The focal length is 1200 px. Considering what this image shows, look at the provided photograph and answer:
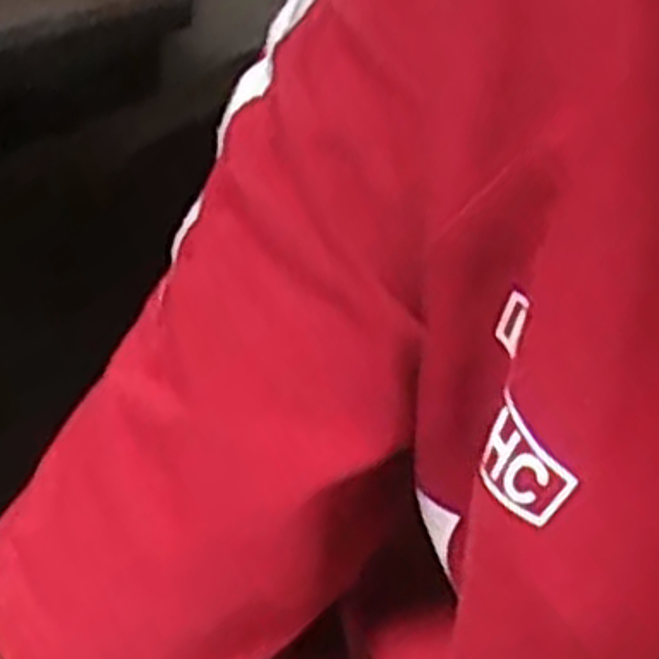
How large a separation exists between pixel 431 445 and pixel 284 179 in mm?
76

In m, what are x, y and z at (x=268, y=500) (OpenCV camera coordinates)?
(-0.014, 0.039, 0.278)

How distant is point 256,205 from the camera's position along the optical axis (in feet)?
0.873

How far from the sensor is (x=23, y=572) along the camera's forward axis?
0.299 meters

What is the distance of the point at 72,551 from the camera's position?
28.9cm

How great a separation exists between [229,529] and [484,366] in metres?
0.070

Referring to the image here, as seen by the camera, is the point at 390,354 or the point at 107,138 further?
the point at 107,138

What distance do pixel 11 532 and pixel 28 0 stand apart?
10.65 inches

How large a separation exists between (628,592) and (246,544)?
0.092m

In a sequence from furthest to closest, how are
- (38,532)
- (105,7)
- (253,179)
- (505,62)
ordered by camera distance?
(105,7) > (38,532) > (253,179) > (505,62)

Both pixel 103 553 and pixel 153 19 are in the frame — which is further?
pixel 153 19

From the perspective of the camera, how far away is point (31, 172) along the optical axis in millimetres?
486

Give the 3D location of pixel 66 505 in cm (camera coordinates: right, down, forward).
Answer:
(-6.5, 4.3, 29.6)

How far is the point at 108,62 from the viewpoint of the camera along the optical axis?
0.509 m

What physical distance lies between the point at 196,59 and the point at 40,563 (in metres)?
0.327

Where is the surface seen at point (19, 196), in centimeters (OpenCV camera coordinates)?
(-12.7, -5.5, 48.6)

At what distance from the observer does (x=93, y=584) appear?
0.284 m

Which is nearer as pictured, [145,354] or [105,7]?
[145,354]

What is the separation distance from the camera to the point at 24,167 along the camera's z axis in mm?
481

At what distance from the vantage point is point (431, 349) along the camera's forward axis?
0.272 meters

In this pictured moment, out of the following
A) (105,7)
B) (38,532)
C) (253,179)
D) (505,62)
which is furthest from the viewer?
(105,7)

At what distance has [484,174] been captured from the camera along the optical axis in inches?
9.63

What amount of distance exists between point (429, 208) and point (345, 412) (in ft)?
0.174
